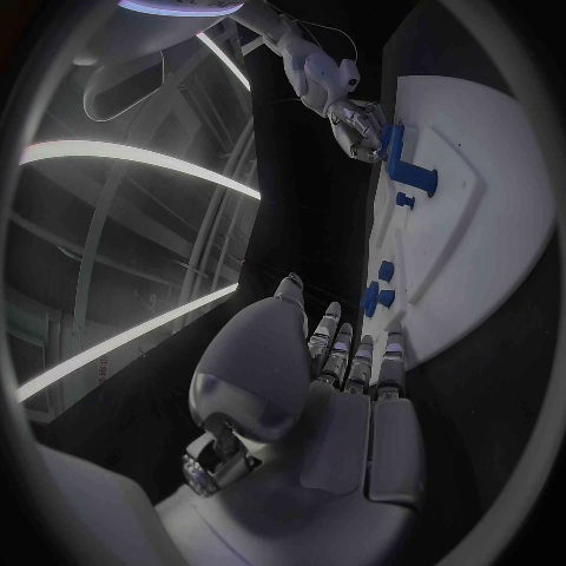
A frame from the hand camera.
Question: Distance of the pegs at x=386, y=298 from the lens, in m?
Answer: Roughly 0.171 m from the viewpoint.

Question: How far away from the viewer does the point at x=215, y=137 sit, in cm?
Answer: The camera is 224.9 cm from the point at x=215, y=137.

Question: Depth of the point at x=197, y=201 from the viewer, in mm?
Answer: The camera is 2206 mm from the point at x=197, y=201.

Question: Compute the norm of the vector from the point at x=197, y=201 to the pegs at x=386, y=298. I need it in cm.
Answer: Approximately 275.6 cm.

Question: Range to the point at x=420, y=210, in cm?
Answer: 11.9 cm.

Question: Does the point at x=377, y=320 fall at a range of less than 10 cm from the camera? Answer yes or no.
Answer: no

